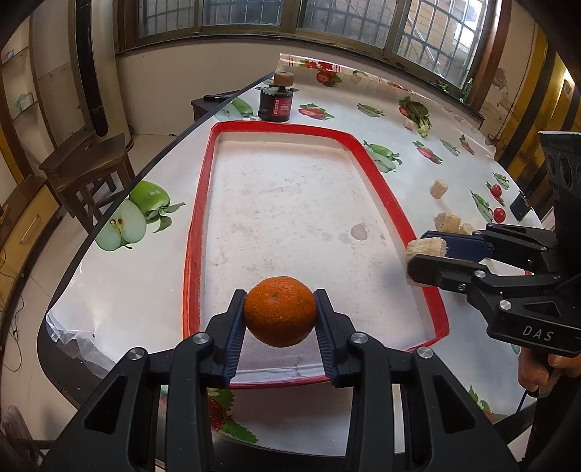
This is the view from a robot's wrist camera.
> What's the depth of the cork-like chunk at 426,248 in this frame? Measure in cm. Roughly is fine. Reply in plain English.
12 centimetres from the camera.
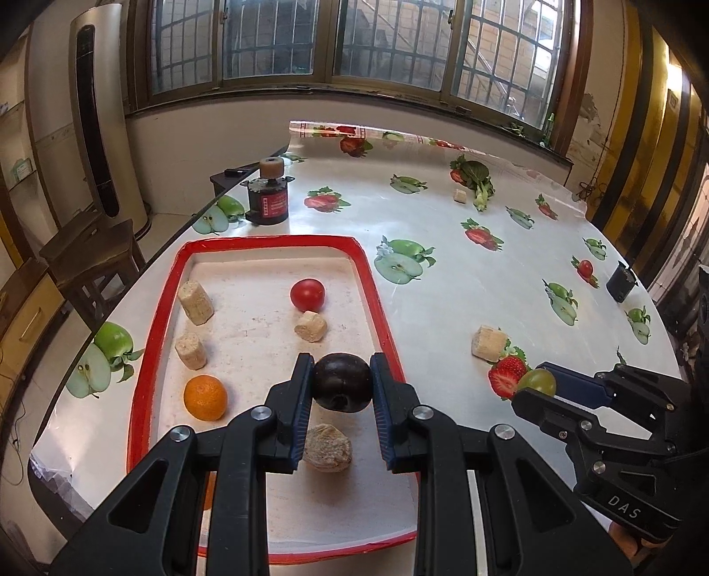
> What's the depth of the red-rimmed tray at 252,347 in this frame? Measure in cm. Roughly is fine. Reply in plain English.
23 centimetres from the camera.
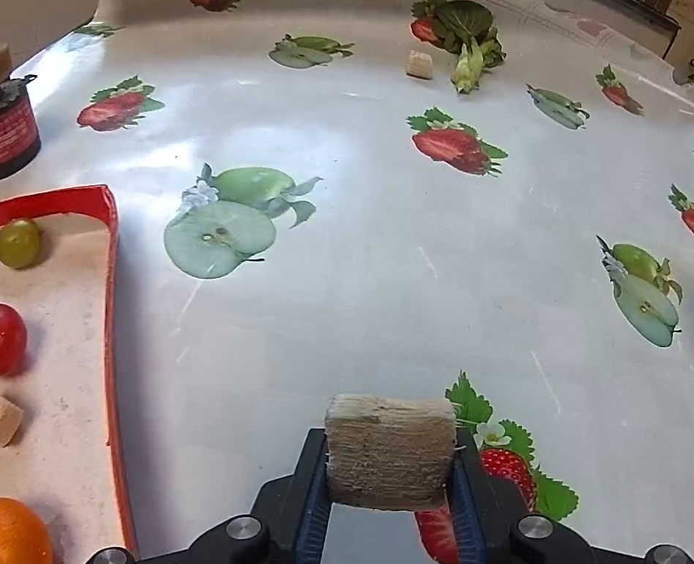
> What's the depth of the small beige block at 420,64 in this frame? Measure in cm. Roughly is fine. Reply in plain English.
39 centimetres from the camera.
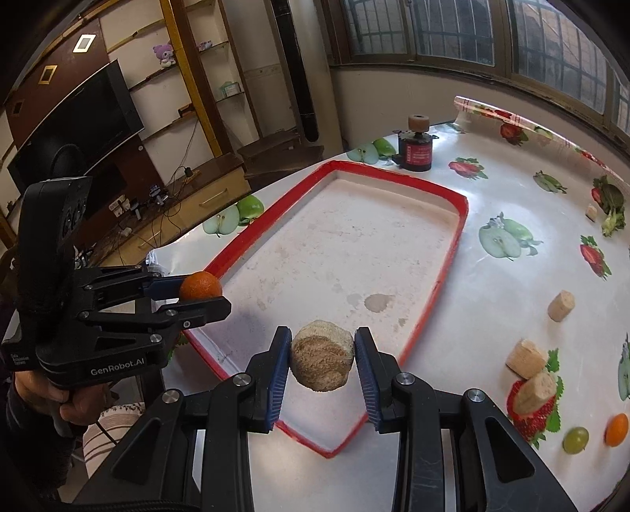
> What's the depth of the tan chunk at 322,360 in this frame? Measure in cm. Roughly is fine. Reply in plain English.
10 centimetres from the camera.
